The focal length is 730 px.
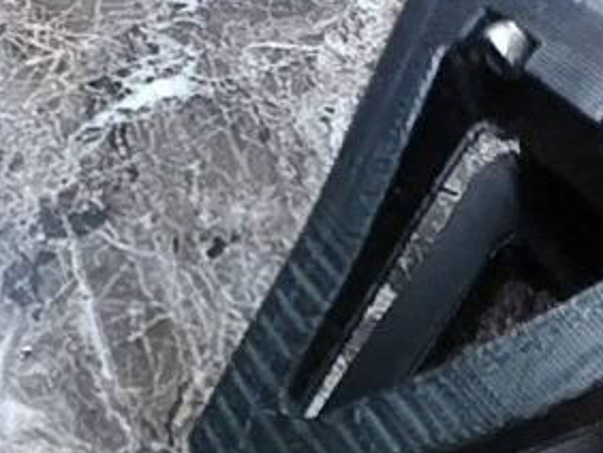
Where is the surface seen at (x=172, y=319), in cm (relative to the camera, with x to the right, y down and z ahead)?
(-2.3, 1.7, 13.0)

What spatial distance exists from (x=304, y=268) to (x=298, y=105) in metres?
0.087

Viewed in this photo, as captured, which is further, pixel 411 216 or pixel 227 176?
pixel 227 176

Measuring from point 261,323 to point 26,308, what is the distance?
2.15 inches

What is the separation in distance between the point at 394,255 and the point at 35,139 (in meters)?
0.091

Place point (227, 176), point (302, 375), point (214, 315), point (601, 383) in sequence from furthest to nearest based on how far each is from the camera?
point (227, 176), point (214, 315), point (302, 375), point (601, 383)

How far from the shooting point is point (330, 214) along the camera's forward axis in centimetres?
9.3

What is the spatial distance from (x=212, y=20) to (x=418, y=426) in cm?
13.7

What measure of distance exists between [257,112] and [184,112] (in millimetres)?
17

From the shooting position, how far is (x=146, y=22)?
18.0 centimetres

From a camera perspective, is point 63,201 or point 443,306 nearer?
point 443,306

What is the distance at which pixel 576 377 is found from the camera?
0.070 meters

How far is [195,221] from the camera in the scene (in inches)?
5.71

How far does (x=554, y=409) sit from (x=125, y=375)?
7.7 cm

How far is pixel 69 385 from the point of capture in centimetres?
11.8

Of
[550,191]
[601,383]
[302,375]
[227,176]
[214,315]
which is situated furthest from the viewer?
[227,176]

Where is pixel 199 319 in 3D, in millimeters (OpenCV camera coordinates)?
(-18, 17, 132)

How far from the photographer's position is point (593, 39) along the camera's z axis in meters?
0.078

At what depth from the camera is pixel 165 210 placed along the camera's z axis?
0.476ft

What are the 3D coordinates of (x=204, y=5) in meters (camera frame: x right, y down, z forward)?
(-0.026, -0.059, 0.189)

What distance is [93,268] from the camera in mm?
133

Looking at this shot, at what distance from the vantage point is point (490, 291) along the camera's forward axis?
116 millimetres
